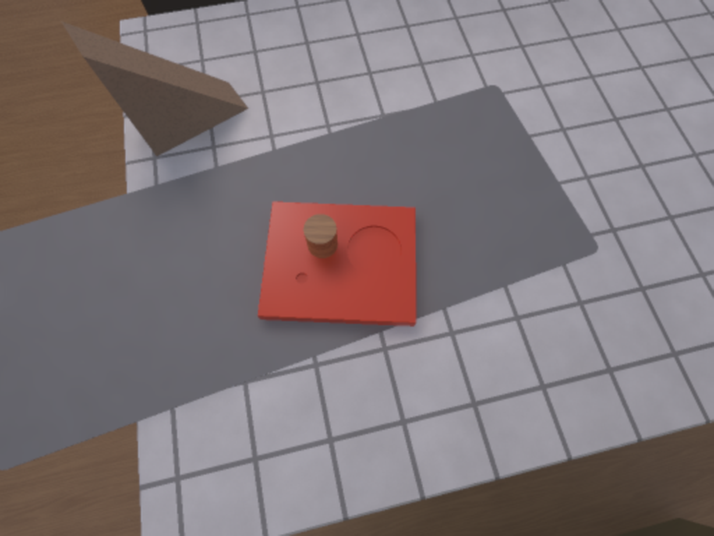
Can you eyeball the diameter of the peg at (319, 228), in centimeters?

3

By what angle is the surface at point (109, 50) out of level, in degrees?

49

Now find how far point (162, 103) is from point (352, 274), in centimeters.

23

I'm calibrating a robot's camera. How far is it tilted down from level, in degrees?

69

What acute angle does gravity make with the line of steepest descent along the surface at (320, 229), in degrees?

90

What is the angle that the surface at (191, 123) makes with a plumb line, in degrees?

0

